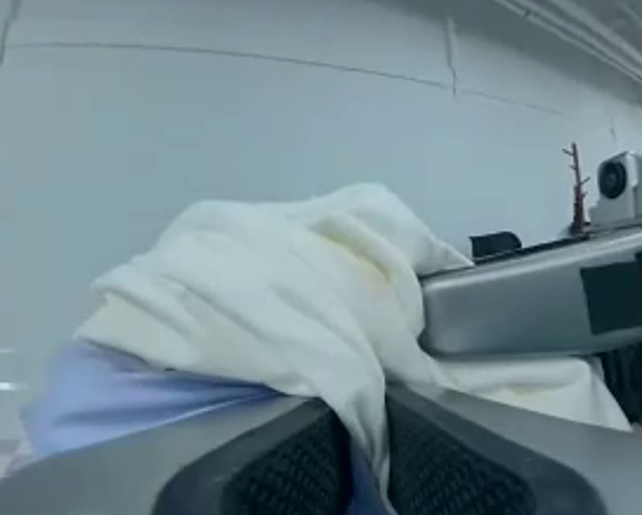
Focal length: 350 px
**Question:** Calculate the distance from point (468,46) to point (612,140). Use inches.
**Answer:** 89.8 in.

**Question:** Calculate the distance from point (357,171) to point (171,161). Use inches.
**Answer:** 37.4 in.

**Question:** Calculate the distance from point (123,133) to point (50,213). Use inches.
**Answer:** 18.7 in.

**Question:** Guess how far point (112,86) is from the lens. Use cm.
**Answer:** 142.2 cm.

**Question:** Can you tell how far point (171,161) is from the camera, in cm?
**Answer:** 154.6 cm.

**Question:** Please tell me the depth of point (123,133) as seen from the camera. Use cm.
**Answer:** 146.1 cm.

